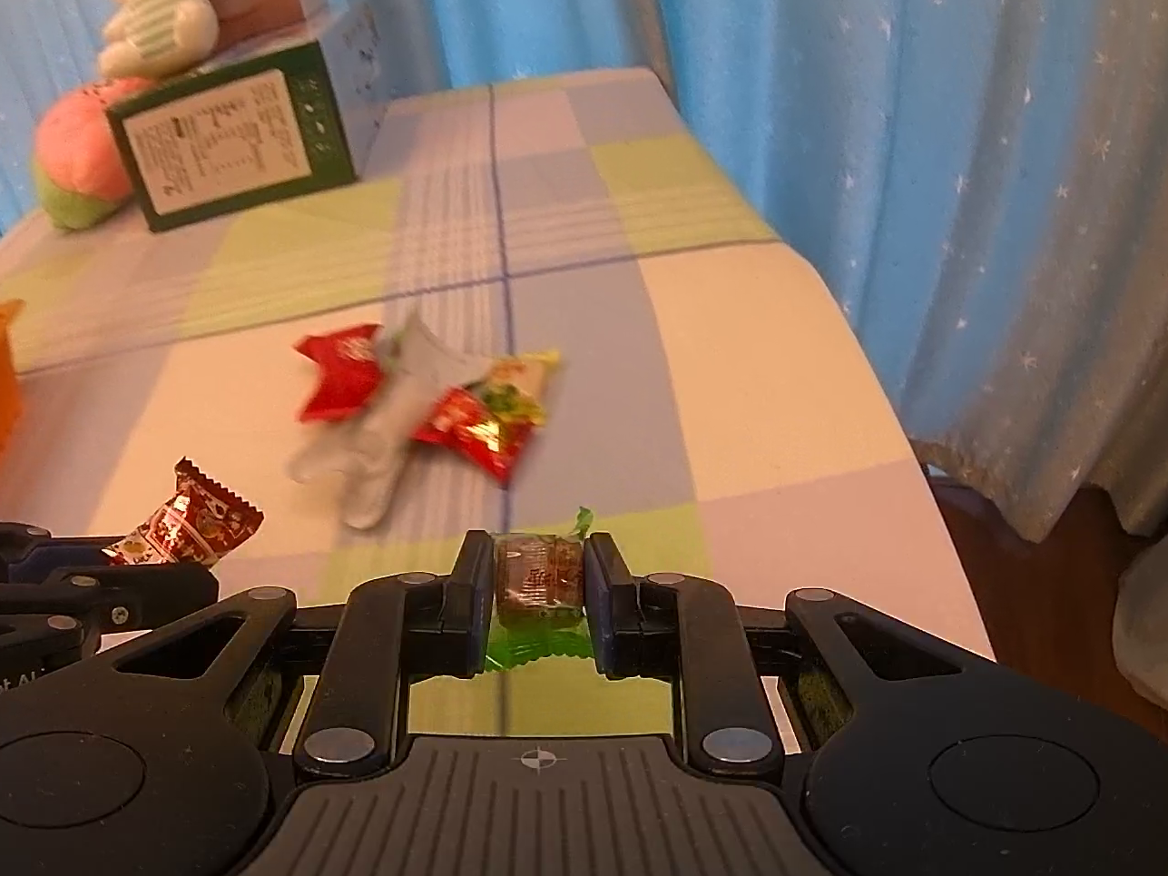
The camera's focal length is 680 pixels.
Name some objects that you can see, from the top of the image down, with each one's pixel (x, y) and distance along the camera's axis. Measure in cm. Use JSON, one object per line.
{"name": "green box", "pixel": [294, 111], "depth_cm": 48.2}
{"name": "pink plush ball", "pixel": [74, 144], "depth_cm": 51.8}
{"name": "red candy wrapper", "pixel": [350, 371], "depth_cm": 31.9}
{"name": "red candy wrapper", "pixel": [491, 423], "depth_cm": 28.6}
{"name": "red candy wrapper", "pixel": [203, 521], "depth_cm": 19.2}

